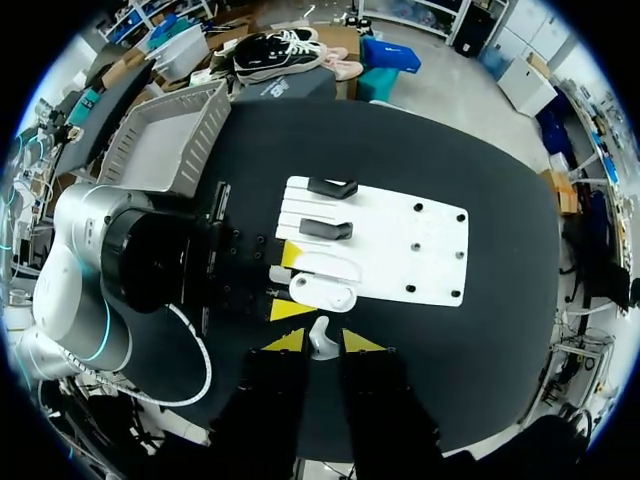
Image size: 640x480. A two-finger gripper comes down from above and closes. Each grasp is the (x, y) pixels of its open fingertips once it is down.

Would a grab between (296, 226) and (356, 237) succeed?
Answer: Yes

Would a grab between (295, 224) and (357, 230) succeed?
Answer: Yes

